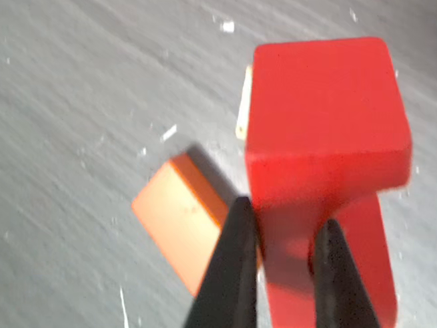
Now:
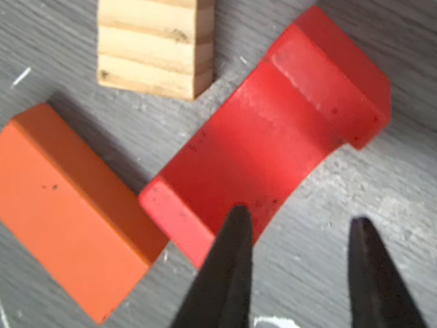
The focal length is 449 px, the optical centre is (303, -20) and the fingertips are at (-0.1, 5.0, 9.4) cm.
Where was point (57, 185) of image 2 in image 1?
[196, 209]
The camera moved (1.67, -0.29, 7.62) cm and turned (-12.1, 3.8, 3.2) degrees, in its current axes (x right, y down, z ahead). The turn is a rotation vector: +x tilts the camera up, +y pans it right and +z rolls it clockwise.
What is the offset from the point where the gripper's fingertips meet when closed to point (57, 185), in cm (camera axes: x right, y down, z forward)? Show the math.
In image 1: (196, 209)
Lens distortion: small
Corrected for the turn = (196, 209) rotated by (12.1, -3.8, -3.2) degrees = (184, 108)
Parallax in x = 184 - 57 = 127 px
Pixels from centre = 184 - 303 = -119 px
Depth = (focal length * move right - pixels from centre * move ahead) / parallax = (449 * 1.67 - (-119) * 7.62) / 127 = (749.83 - (-906.78)) / 127 = 1656.61 / 127 = 13.0 cm
Right of the camera ≈ -7.1 cm
Down from the camera ≈ 5.6 cm
Offset = (right, down, depth) - fingertips = (-7.1, 5.6, 13.0) - (-0.1, 5.0, 9.4) = (-7.0, 0.6, 3.6) cm
Between the fingers? no
